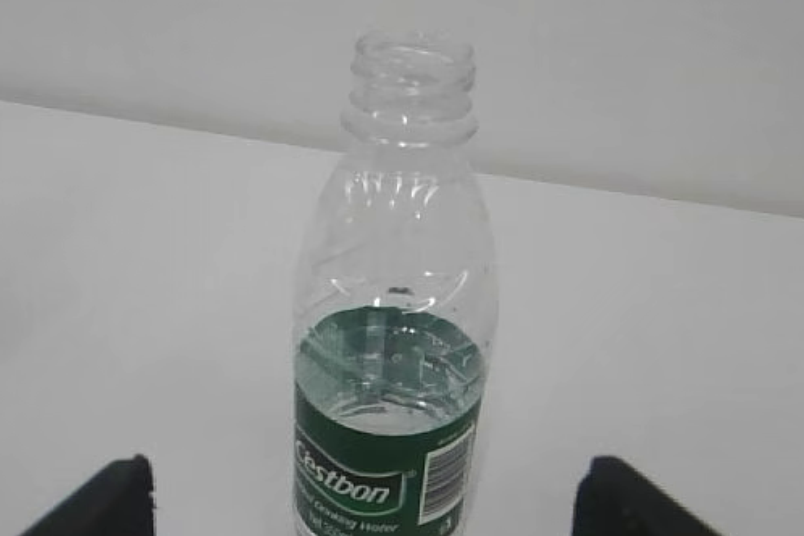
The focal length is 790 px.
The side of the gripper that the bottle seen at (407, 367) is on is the right.
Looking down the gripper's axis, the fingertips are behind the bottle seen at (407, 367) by 0.088 meters.
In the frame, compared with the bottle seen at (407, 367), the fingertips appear lower.
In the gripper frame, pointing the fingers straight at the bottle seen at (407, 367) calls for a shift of 0.015 meters right and 0.025 meters down.
